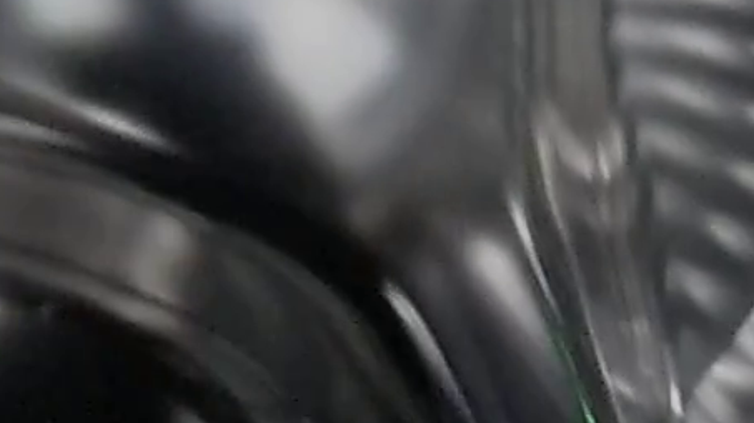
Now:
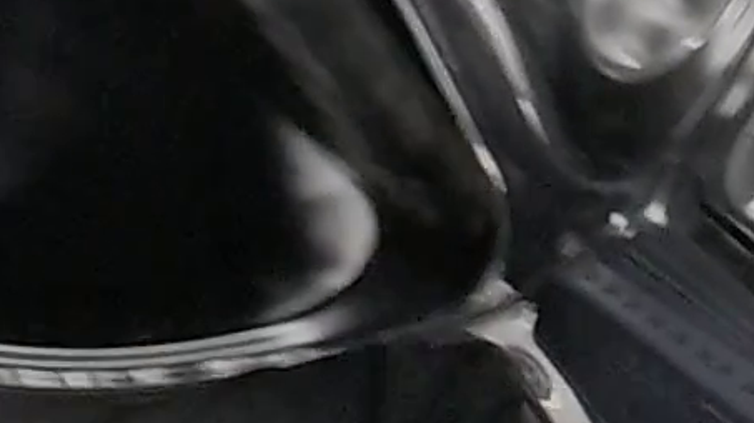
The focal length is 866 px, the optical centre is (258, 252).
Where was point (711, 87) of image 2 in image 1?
out of view
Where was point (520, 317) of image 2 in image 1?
out of view
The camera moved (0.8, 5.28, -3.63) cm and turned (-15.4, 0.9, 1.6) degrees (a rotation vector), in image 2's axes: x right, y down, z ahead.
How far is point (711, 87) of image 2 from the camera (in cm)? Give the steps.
Same point in image 1: out of view, so can't triangulate
Estimated depth ≈ 29.0 cm
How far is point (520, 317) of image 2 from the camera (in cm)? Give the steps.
Same point in image 1: out of view, so can't triangulate
Estimated depth ≈ 31.0 cm
